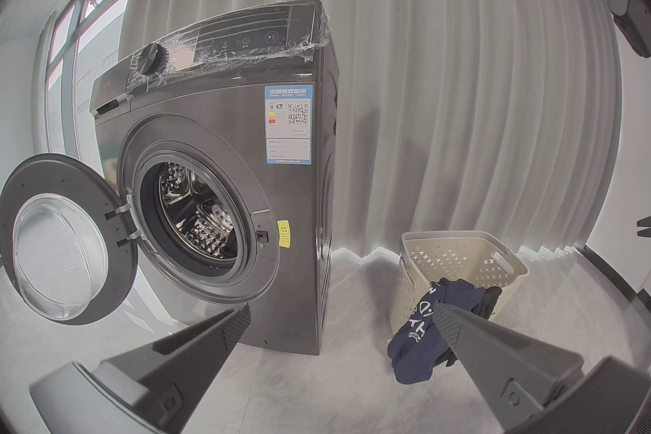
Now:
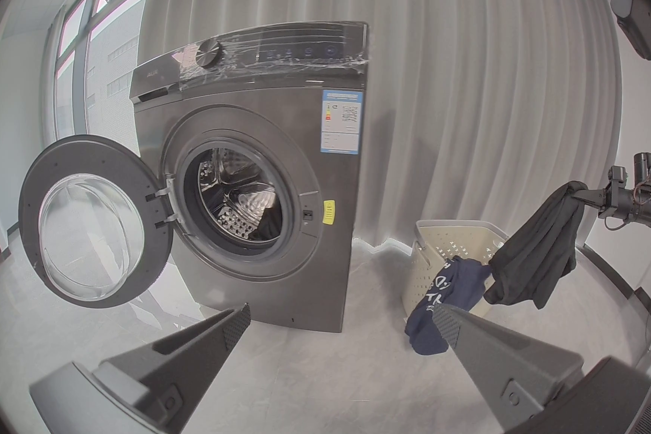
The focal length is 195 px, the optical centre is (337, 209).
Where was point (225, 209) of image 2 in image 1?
[199, 220]
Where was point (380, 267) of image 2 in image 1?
[367, 279]
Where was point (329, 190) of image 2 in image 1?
[281, 208]
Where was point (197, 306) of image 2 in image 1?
[173, 321]
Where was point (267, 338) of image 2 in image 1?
[241, 359]
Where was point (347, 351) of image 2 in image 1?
[325, 374]
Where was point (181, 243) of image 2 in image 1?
[147, 260]
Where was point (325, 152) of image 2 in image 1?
[272, 163]
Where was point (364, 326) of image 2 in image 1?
[345, 347]
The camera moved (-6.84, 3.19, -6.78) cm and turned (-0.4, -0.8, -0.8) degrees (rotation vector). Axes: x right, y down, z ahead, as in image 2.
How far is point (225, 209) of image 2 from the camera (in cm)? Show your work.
In image 1: (199, 220)
Lens distortion: too large to triangulate
Estimated depth ≈ 72.4 cm
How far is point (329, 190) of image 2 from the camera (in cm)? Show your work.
In image 1: (281, 208)
Lens distortion: small
Corrected for the turn = (281, 208) rotated by (0.4, 0.8, 0.8) degrees = (284, 206)
Parallax in x = 284 - 329 = -45 px
Pixels from centre = 284 - 337 = -53 px
Depth = (focal length × move right - pixels from centre × move ahead) / parallax = (195 × (-6.84) - (-53) × (-6.78)) / (-45) = (-1333.8 - 359.34) / (-45) = -1693.14 / (-45) = 37.6 cm
